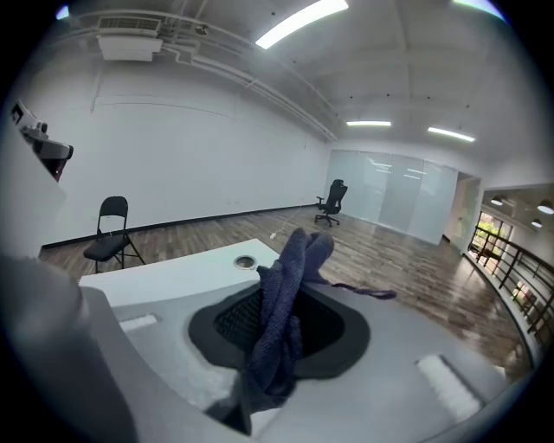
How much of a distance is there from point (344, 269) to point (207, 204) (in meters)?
2.604

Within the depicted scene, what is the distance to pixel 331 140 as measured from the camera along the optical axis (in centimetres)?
412.4

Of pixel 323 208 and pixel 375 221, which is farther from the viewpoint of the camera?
pixel 375 221

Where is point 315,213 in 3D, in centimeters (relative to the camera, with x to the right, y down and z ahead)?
(106.2, -19.3, 392.0)

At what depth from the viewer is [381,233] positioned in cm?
286.0

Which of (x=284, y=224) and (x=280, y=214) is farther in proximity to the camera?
(x=280, y=214)

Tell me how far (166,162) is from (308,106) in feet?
12.136

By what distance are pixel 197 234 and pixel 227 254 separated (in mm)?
1969

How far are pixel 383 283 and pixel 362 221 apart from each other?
9.187 feet

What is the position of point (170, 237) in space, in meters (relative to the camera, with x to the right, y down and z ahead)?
(-1.724, 0.282, 1.691)

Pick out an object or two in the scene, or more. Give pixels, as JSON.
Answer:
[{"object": "cloth", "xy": [283, 302]}]

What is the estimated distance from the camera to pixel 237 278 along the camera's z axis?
299mm

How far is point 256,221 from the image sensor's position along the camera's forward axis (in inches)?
109.73

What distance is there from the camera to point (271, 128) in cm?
274.9

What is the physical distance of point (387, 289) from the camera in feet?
3.717

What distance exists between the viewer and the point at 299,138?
3.399 m

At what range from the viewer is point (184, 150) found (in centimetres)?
181.4
